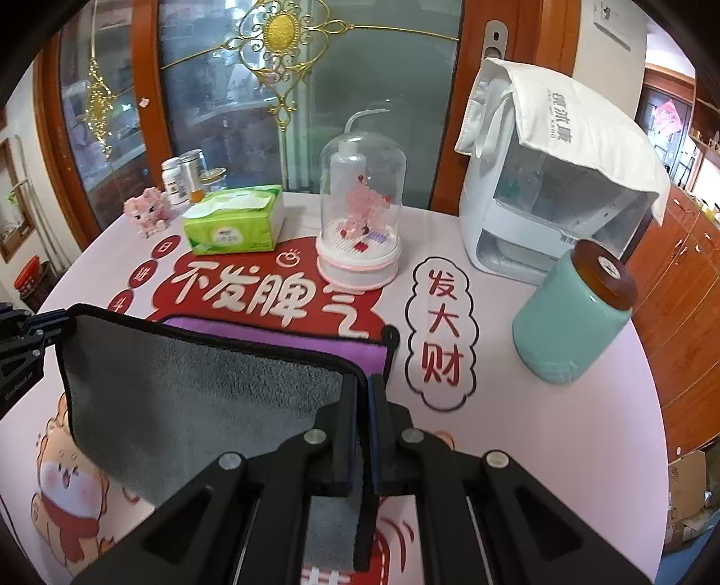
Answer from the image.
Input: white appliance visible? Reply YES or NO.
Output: YES
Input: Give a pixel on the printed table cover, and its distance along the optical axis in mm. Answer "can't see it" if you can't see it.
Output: (518, 428), 223 mm
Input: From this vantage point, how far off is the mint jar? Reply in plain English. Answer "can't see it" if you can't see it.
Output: The depth of the mint jar is 198 mm.
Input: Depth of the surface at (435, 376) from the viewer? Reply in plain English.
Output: The estimated depth of the surface at (435, 376) from the camera is 261 mm.
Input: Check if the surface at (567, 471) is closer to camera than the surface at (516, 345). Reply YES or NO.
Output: YES
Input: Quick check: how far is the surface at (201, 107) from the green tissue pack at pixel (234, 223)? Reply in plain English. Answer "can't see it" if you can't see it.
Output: The surface at (201, 107) and the green tissue pack at pixel (234, 223) are 358 mm apart.
